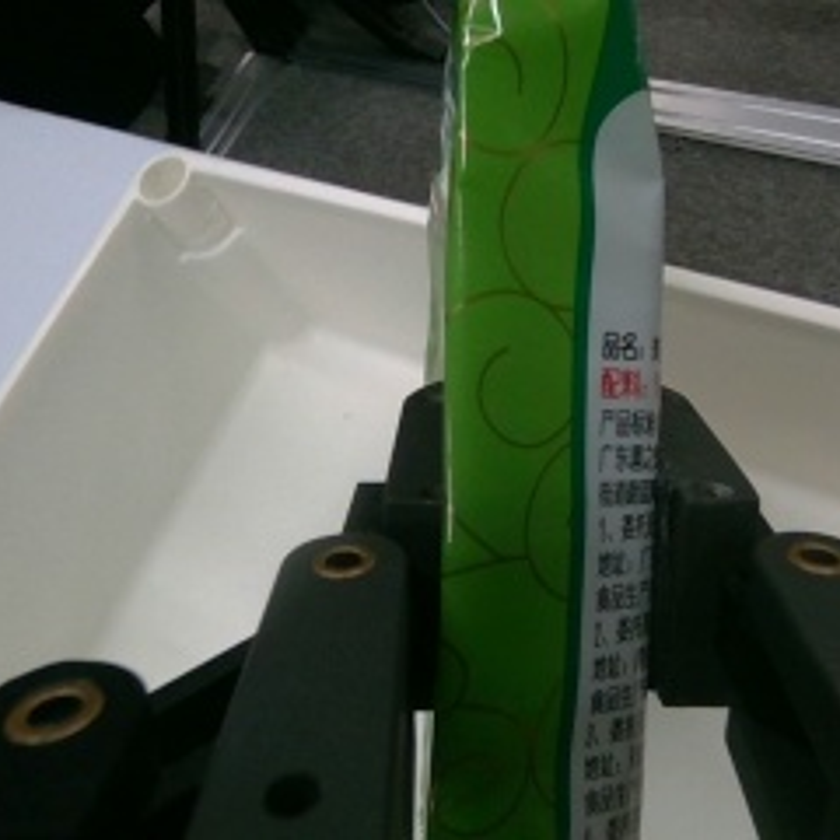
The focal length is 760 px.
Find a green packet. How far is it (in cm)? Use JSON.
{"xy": [544, 218], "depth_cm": 7.6}
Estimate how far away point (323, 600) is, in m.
0.068
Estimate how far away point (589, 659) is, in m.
0.079
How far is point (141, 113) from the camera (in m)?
1.315
